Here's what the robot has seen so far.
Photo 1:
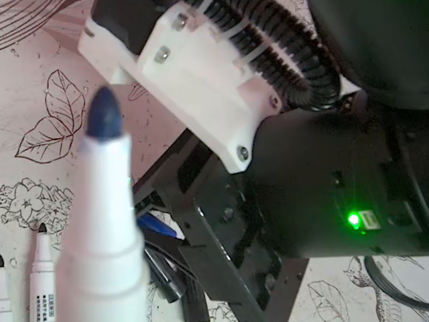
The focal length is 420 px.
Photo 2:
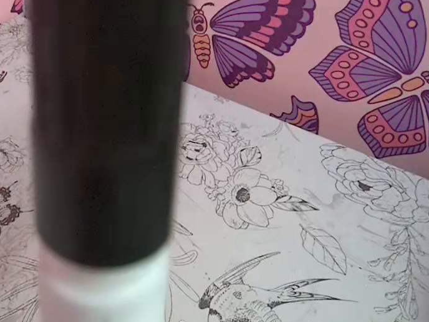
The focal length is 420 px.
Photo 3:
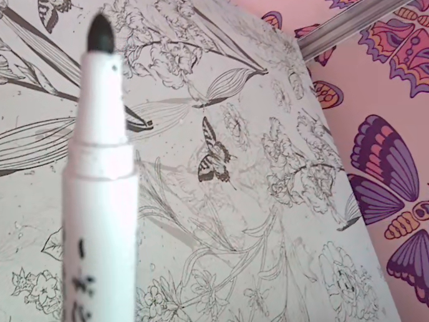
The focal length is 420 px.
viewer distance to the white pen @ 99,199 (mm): 64
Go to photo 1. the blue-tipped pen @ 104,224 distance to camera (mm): 58
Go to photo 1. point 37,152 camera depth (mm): 231
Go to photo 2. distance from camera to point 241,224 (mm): 485
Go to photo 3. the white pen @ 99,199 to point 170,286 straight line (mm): 348
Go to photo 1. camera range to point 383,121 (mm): 156
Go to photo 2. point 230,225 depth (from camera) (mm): 480
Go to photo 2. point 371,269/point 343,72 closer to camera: point 371,269
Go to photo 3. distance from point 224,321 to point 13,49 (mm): 312
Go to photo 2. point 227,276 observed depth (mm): 433
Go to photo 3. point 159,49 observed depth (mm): 517
